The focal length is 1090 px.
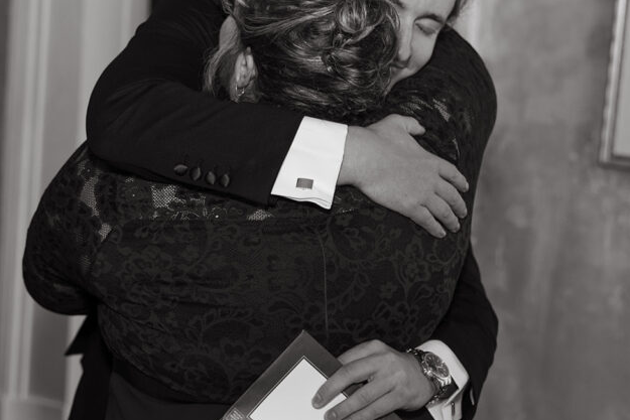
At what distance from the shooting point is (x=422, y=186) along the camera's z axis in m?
1.32

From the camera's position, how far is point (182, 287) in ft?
4.17

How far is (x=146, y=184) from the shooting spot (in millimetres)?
1313

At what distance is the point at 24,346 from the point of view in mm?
4209

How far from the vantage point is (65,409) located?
4.13 m

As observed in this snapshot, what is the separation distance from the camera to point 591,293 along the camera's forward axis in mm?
3297

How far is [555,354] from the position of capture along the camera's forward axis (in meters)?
3.36

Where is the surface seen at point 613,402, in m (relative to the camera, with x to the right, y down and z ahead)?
(0.90, 0.58, 3.29)

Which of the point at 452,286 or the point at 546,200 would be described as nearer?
the point at 452,286

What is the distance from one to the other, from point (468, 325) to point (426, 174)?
37cm

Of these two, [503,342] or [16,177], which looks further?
[16,177]

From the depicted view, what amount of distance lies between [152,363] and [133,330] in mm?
47

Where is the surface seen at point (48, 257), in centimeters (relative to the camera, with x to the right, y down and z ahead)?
(-35, 6, 144)

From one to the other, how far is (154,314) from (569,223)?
2.23 m

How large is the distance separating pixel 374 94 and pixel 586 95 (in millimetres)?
2066

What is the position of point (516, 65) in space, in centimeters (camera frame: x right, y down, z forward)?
(62, -44, 333)

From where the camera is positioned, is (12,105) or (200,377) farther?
(12,105)

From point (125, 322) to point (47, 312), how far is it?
2936 millimetres

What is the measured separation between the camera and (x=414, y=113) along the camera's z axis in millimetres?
1409

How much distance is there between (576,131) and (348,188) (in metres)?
2.12

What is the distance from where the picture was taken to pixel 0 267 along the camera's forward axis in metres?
4.21

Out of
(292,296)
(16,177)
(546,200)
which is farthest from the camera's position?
(16,177)

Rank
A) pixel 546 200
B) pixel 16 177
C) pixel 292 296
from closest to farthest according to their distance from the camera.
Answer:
pixel 292 296
pixel 546 200
pixel 16 177
